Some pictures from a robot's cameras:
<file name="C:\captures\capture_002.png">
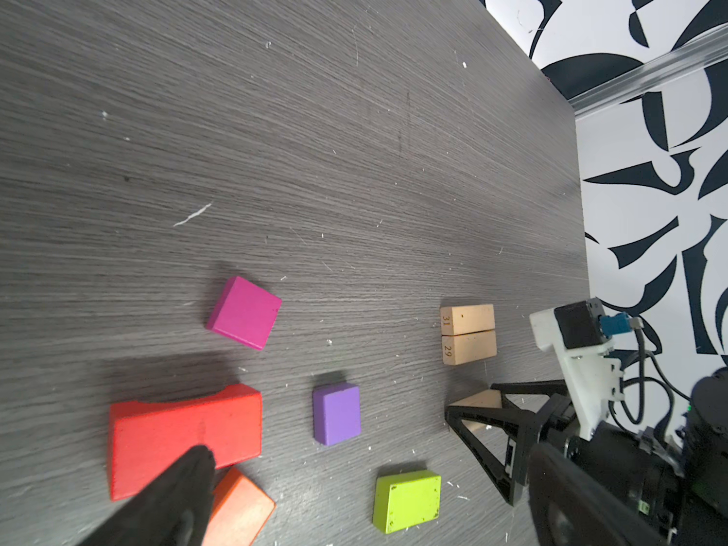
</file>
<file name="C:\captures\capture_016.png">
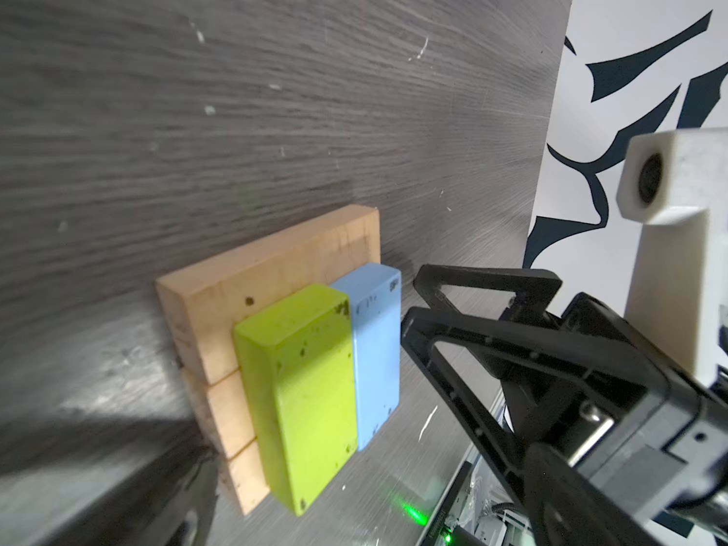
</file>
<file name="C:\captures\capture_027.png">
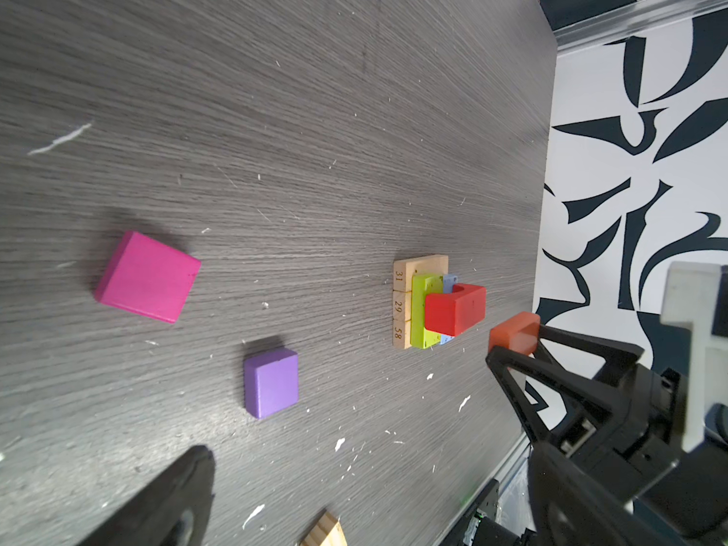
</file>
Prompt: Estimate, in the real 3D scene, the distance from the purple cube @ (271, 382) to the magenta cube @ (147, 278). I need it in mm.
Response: Somewhere around 85 millimetres.

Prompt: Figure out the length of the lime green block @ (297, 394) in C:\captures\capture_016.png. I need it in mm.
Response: close to 61 millimetres

